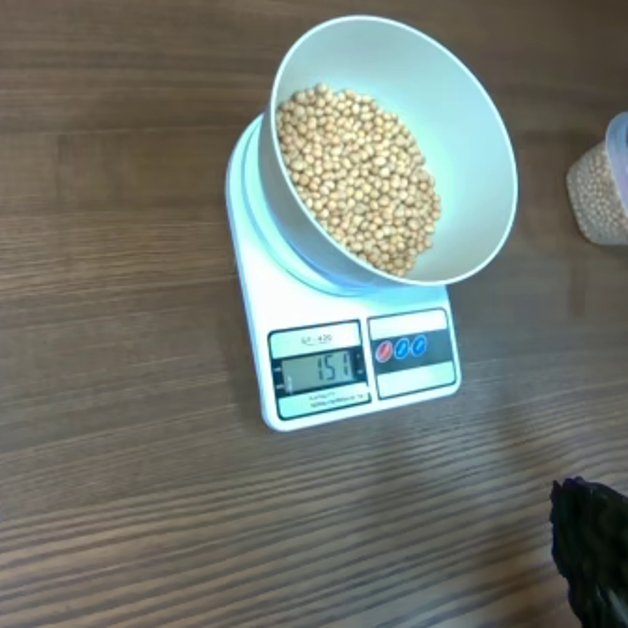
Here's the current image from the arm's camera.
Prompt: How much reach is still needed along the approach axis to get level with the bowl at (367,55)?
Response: Around 33.9 cm.

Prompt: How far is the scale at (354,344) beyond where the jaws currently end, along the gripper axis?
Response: Around 27.2 cm.

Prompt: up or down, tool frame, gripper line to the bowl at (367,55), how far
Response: 3.9 cm up.

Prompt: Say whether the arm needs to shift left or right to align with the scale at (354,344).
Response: Right.

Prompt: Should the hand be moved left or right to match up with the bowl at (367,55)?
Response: Right.

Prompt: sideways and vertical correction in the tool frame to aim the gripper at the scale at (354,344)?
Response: 4.3 cm right, 13.3 cm down.

